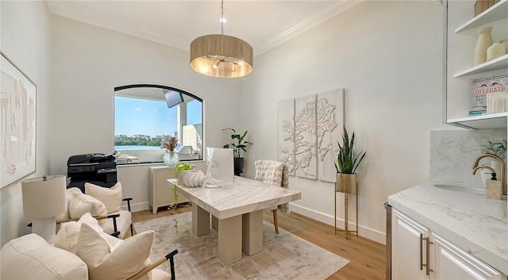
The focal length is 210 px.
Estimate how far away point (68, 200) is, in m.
2.025
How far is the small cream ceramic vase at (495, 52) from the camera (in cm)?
138.0
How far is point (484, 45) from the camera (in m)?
1.468
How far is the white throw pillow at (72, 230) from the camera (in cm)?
121.5
